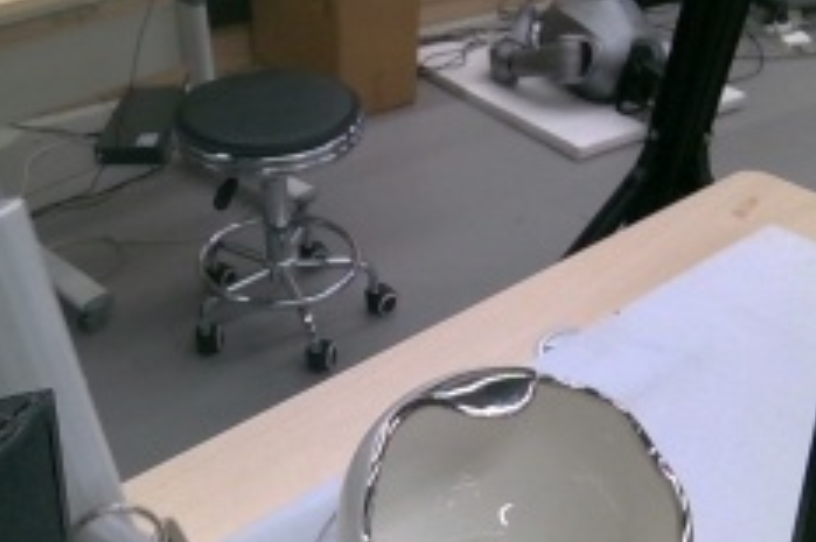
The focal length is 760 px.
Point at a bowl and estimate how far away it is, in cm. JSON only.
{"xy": [516, 533], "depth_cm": 35.2}
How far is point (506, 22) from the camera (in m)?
2.884
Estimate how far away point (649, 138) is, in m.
1.364
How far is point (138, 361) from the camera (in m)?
1.514
